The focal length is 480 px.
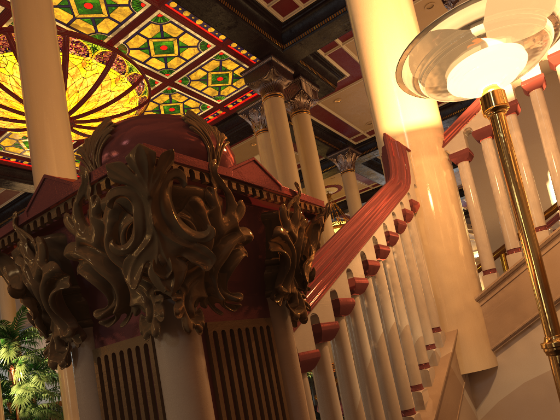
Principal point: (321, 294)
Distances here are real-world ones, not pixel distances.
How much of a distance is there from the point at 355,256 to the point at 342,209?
51.8 feet

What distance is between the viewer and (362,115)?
1088cm

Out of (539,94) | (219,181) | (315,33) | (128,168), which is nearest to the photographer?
(128,168)

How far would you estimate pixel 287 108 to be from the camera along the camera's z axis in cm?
857

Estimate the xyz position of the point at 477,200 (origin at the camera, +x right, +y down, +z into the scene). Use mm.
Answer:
(785, -466, 2350)

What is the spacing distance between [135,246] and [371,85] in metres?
2.18

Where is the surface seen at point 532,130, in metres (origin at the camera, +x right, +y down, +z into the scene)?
(5.01, -3.86, 11.20)

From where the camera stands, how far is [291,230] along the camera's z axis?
89 cm

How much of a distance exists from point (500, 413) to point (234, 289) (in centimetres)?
186

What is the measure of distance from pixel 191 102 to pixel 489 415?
27.8ft

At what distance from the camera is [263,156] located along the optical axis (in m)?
8.84

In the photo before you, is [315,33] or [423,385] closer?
[423,385]

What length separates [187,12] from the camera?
6.72m

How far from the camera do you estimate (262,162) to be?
8860 mm

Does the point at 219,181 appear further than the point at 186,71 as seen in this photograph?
No

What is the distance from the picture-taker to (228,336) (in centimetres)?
81

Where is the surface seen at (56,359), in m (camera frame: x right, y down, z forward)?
(-0.45, 0.11, 0.82)

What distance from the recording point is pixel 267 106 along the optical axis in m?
7.78

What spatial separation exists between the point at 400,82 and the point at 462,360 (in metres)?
1.26

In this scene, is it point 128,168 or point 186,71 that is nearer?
point 128,168

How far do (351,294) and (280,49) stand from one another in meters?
7.17

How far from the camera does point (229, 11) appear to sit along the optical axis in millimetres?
6488

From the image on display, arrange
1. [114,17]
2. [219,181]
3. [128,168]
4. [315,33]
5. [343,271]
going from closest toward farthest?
[128,168] < [219,181] < [343,271] < [114,17] < [315,33]
